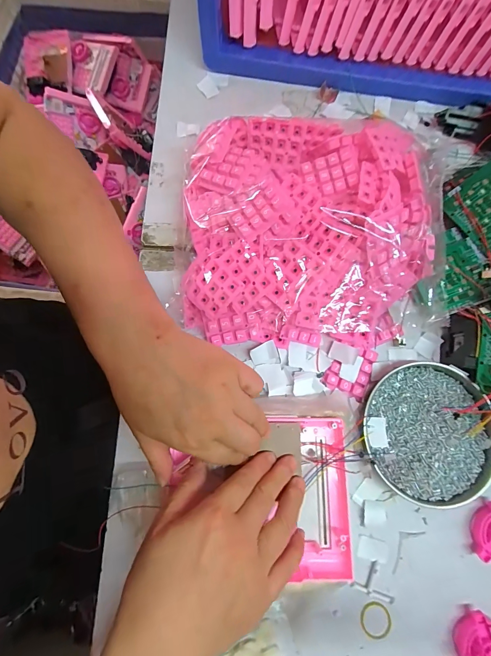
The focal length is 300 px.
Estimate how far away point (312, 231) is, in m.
0.28
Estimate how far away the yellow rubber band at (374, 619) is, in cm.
28.7
